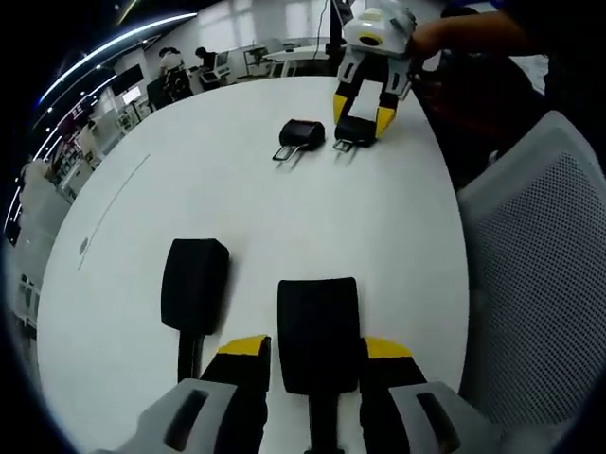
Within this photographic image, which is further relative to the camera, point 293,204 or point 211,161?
point 211,161

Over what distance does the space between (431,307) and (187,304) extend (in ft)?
0.637

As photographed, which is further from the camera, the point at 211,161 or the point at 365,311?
the point at 211,161

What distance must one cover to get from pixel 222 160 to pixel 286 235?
166 mm

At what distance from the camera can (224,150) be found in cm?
26.1

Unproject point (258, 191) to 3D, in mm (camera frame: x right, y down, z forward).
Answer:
(-57, -53, 210)

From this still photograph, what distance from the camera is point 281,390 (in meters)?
0.115

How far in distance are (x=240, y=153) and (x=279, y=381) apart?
0.274 m

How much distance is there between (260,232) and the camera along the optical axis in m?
0.183

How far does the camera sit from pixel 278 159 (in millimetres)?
218

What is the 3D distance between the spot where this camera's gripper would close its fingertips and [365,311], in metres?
0.046

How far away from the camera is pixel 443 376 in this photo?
107 millimetres

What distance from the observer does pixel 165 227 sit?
0.197m

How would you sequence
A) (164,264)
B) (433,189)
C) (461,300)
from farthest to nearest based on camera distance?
(433,189)
(164,264)
(461,300)

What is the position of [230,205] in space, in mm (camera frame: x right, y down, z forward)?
(-88, -37, 203)

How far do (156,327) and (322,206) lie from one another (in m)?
0.208

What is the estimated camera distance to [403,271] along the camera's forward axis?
0.156 metres

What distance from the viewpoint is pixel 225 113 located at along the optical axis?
0.346 meters

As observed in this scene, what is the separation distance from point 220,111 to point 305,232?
0.407 m

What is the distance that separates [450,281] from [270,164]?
9.30 inches

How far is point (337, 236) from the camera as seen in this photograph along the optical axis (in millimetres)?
176

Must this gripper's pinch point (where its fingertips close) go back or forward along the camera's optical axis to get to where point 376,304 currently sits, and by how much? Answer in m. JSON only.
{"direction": "forward", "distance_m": 0.029}

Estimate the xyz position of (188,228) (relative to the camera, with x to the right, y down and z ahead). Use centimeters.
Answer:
(-13.6, -1.3, 19.2)

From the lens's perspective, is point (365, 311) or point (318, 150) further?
point (318, 150)

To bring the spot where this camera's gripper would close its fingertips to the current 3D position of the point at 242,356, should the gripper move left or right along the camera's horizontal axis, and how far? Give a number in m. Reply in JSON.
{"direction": "left", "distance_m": 0.036}

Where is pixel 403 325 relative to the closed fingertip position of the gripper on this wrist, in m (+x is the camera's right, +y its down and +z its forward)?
(0.068, 0.008, 0.018)

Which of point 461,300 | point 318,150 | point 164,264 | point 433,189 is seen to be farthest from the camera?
point 318,150
